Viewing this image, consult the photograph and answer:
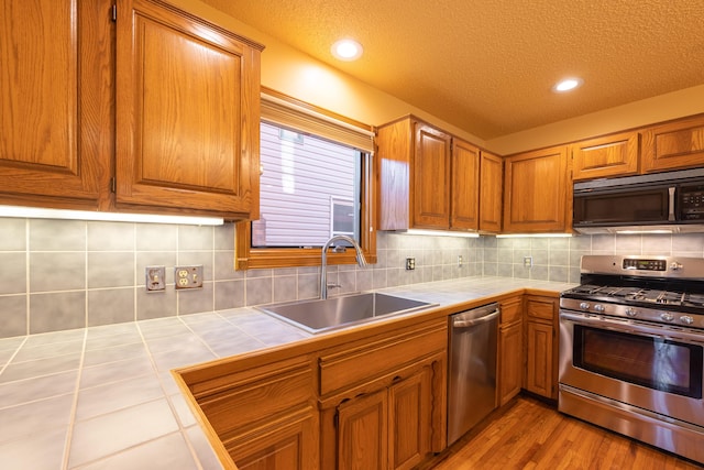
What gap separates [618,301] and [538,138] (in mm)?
1678

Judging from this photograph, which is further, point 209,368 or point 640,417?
point 640,417

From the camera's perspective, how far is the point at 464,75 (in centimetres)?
205

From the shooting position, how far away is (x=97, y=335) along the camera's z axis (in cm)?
113

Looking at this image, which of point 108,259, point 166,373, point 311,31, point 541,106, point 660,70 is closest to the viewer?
point 166,373

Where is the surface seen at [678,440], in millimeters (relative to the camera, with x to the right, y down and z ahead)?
(1844, 1163, 1719)

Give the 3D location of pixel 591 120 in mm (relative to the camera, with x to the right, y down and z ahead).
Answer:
(2041, -976, 2594)

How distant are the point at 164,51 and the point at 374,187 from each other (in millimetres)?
1430

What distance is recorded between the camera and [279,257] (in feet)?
5.69

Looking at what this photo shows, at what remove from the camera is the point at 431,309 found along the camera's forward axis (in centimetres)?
161

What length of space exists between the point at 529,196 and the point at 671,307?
1240 mm

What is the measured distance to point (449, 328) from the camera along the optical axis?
5.61 ft

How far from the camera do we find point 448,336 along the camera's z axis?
67.1 inches

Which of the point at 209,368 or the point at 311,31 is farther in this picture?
the point at 311,31

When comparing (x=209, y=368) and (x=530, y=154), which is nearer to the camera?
(x=209, y=368)

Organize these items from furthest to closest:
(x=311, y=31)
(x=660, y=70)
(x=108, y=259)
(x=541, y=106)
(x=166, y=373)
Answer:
(x=541, y=106) > (x=660, y=70) > (x=311, y=31) > (x=108, y=259) > (x=166, y=373)

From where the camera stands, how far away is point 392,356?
4.58ft

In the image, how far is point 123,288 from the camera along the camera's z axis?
4.19ft

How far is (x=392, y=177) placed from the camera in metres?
2.12

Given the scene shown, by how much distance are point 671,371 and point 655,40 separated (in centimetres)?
186

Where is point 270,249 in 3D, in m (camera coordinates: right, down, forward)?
(-0.47, 0.08, 1.73)

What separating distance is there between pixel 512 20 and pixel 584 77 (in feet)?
2.96

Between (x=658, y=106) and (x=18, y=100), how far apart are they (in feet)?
11.7
